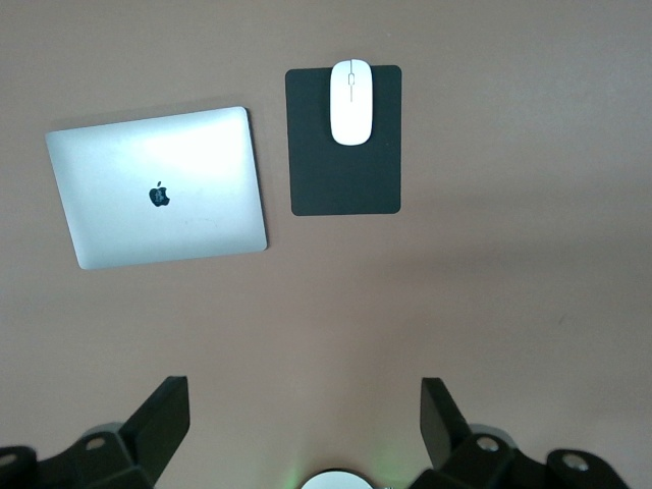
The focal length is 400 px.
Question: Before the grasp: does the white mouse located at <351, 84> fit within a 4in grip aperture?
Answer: yep

